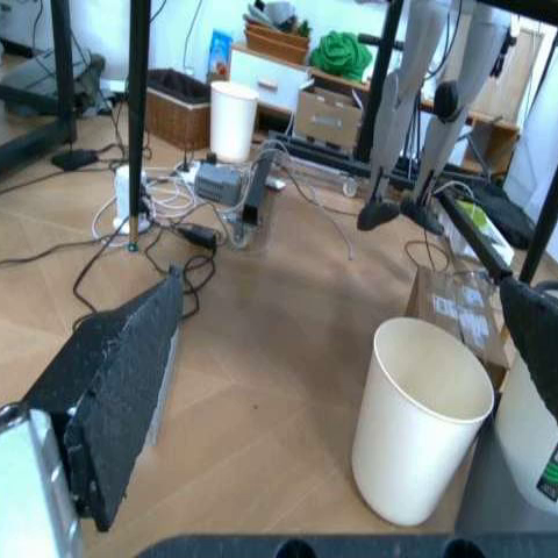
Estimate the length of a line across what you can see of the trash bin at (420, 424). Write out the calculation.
Actual span ≈ 20.0 cm
Endpoints: (361, 413), (475, 435)
Span in pixels = sqrt((475 - 361)^2 + (435 - 413)^2) = 116 px
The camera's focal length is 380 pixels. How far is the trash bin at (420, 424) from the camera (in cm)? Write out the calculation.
Distance = focal length * actual span / span in pixels = 380 * 20.0 / 116 = 65.5 cm
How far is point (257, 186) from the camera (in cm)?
141.9
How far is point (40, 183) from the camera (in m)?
1.391
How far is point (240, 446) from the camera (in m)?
0.795
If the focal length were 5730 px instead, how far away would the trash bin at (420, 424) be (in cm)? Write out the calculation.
Distance = focal length * actual span / span in pixels = 5730 * 20.0 / 116 = 987.9 cm
